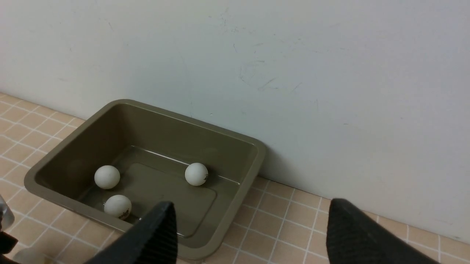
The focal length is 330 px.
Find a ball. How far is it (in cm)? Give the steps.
Pixel: (196, 173)
Endpoints: (184, 174), (208, 174)
Apparent size = 208 − 184 = 24 px
Physical size ≈ 4.0 cm
Distance = focal length × physical size / apparent size = 330 × 4.0 / 24 = 55.0 cm
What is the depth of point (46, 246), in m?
0.50
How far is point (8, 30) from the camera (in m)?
0.62
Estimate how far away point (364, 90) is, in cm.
43.4
